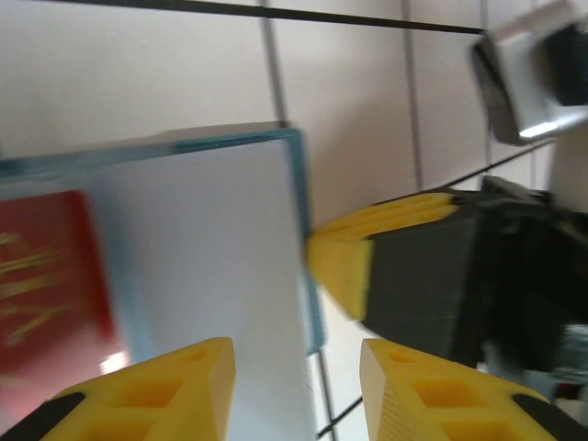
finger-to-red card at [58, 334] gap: 2.6 inches
